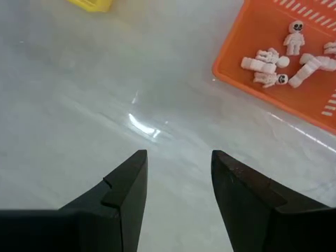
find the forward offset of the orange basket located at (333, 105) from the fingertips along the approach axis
About 14.2 cm.
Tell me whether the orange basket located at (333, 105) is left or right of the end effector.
Right.
